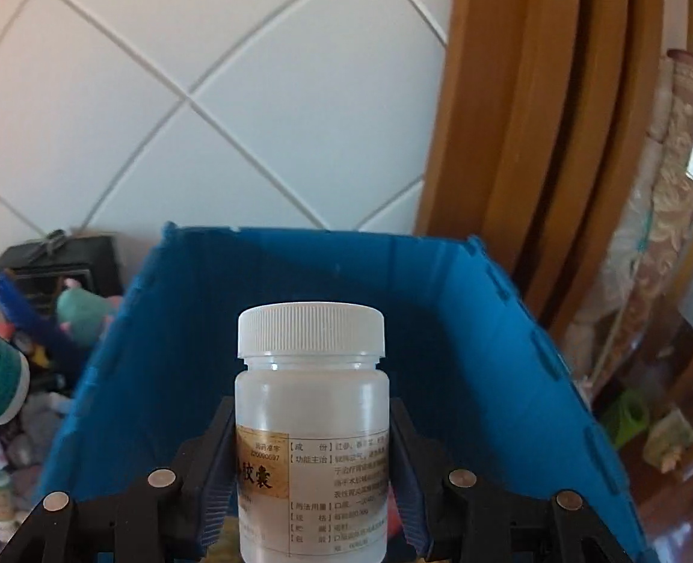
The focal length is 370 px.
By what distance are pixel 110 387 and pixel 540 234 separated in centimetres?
75.9

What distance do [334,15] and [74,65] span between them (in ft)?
1.522

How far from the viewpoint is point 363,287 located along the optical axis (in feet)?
1.618

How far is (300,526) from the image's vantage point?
0.081 metres

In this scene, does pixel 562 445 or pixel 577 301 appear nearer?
pixel 562 445

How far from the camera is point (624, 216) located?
0.688m

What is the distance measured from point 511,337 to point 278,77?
1.743ft

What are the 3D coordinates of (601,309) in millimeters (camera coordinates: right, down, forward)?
(661, 57, 794)

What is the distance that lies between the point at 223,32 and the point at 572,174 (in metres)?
0.669

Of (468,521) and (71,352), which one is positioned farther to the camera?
(71,352)

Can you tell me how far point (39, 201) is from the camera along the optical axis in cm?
55.3

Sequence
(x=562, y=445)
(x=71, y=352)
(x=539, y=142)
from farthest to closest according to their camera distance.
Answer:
(x=539, y=142)
(x=71, y=352)
(x=562, y=445)

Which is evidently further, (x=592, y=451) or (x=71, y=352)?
(x=71, y=352)

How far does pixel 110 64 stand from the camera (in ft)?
1.524

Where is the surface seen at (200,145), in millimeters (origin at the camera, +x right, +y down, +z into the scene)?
(-254, -247, 594)

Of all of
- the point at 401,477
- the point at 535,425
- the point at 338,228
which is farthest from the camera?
the point at 338,228

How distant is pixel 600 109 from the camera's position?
52.2 centimetres

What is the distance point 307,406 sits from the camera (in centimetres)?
9.0

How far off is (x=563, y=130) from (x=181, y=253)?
0.683 metres

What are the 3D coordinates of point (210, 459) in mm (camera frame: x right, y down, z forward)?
(-34, 45, 82)

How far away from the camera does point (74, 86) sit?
18.20 inches

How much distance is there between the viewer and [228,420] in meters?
0.101

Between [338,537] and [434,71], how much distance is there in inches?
27.94
